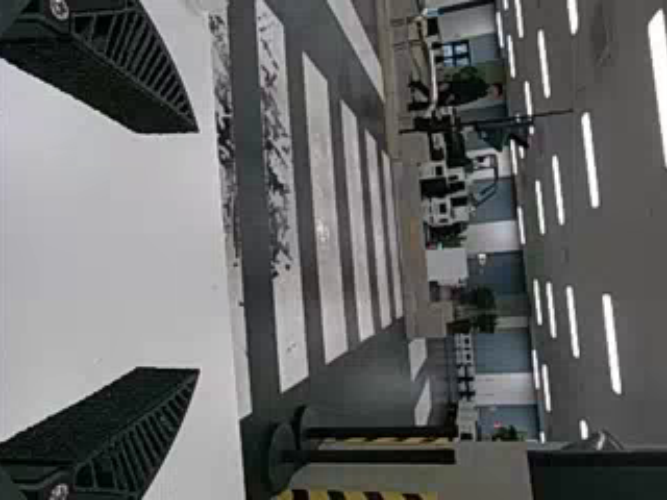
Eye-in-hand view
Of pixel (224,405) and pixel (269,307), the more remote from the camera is pixel (269,307).
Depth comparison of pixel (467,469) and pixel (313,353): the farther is pixel (313,353).
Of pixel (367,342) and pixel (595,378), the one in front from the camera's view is pixel (367,342).
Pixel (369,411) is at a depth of 4.13 m.
